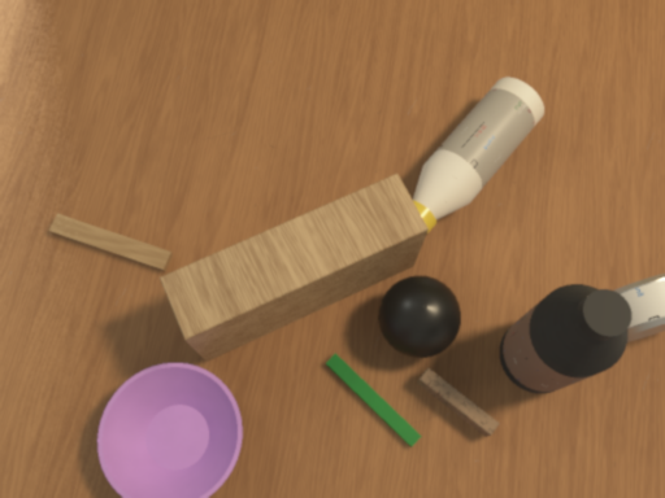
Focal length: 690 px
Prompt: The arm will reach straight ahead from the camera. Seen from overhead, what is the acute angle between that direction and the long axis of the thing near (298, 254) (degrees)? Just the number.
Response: 63

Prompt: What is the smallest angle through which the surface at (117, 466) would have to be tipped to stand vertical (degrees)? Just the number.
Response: 42

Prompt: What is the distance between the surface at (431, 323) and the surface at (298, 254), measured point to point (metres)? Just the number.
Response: 0.113

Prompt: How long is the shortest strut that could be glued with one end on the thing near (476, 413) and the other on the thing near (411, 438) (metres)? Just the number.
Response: 0.029

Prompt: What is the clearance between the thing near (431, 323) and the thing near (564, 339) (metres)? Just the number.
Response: 0.039

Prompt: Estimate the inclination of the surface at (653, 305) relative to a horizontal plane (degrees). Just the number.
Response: 19

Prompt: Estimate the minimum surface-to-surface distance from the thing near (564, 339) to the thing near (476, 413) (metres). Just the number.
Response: 0.037

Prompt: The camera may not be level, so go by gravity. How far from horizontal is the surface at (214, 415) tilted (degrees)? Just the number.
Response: 44

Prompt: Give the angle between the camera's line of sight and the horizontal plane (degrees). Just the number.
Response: 71

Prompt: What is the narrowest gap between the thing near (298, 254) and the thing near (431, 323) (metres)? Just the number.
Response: 0.013

